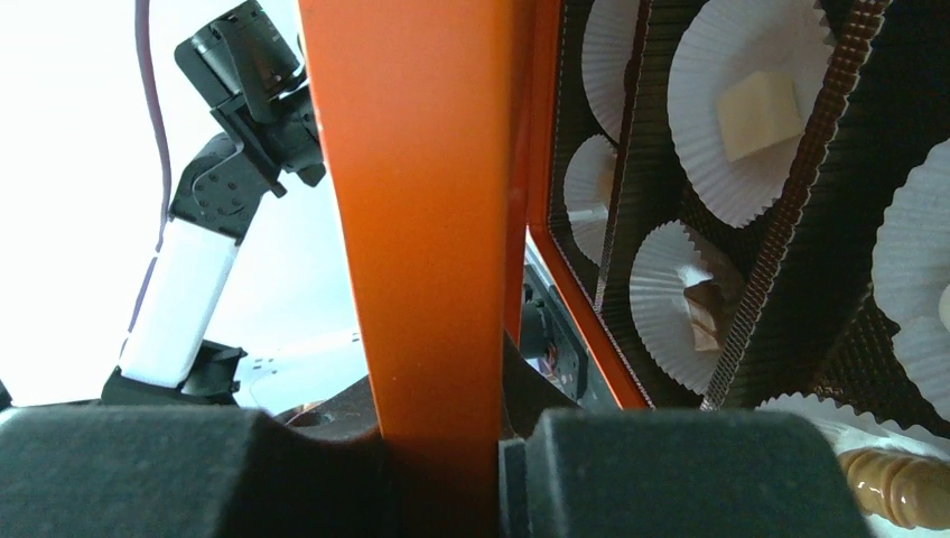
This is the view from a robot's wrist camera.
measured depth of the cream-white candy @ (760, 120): 18.1 cm
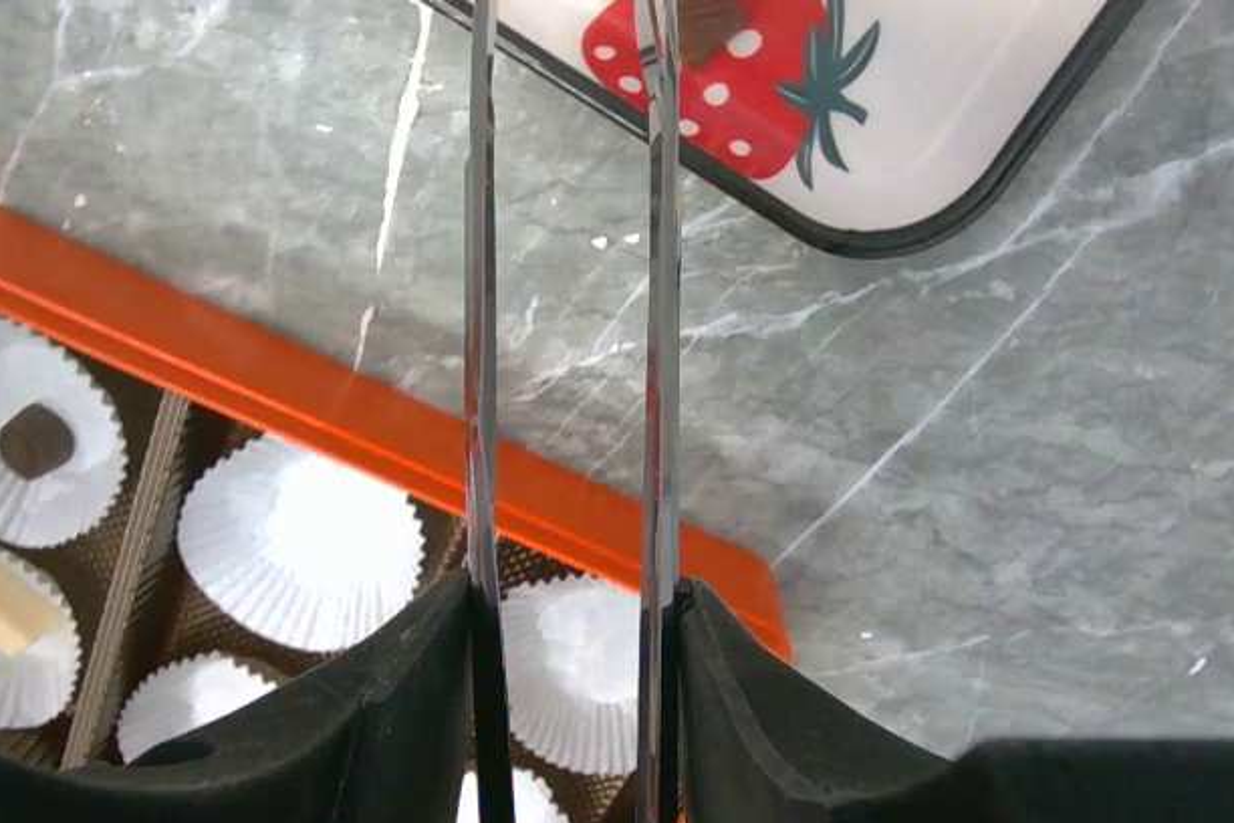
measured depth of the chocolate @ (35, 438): 31.3 cm
